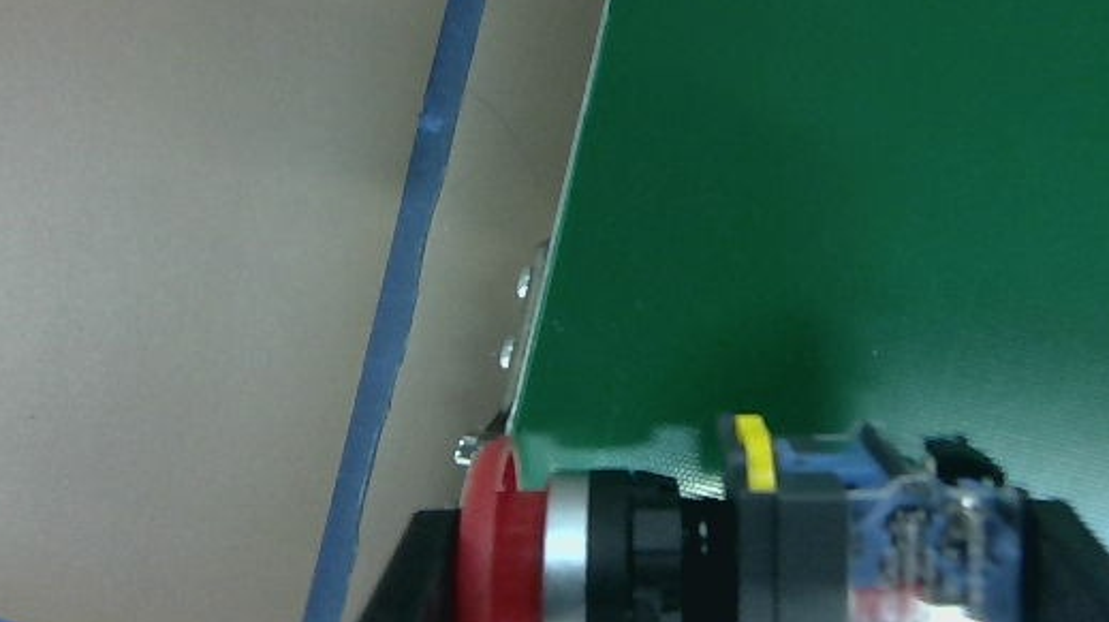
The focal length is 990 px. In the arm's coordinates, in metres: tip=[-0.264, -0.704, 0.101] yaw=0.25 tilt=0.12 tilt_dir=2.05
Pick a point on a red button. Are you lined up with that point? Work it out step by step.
Red button: pixel (672, 552)
Going straight down, the gripper lands at: (732, 538)
Offset right in the picture: about -0.009 m
Offset up in the picture: about 0.008 m
Picture right, in the arm's axes = (cos(yaw), sin(yaw)) = (cos(0.25), sin(0.25)) = (0.969, 0.247)
Picture up, in the arm's axes = (-sin(yaw), cos(yaw)) = (-0.247, 0.969)
Move = offset right * picture right + offset up * picture up = -0.009 * (0.969, 0.247) + 0.008 * (-0.247, 0.969) = (-0.011, 0.006) m
Goal = tip + move = (-0.264, -0.704) + (-0.011, 0.006) = (-0.275, -0.698) m
Length of the move = sqrt((-0.011)^2 + 0.006^2) = 0.013 m
Lined up (within 0.02 m)? 0.013 < 0.02, so yes
